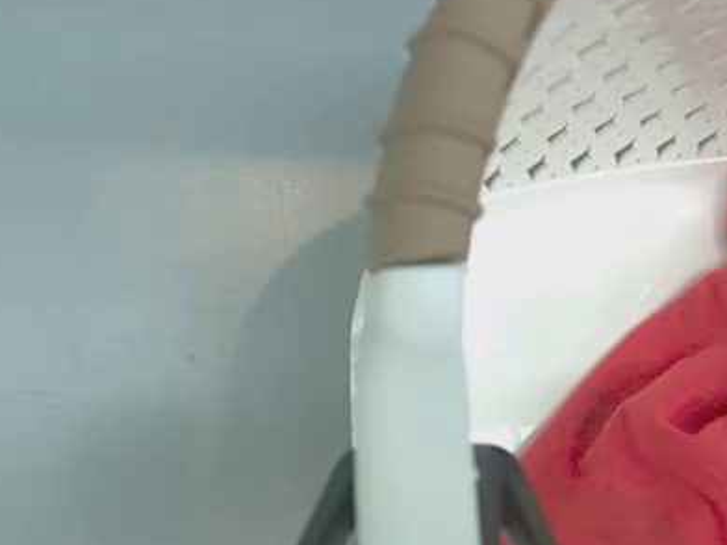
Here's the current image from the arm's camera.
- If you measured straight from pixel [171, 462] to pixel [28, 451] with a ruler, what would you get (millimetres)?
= 39
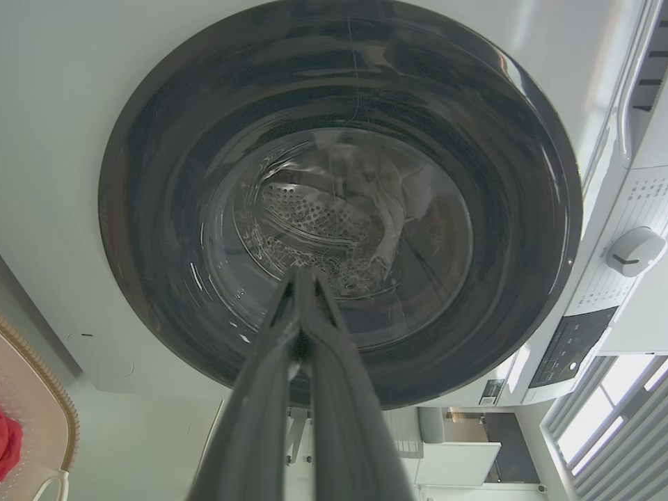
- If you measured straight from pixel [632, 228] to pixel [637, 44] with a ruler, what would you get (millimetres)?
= 197
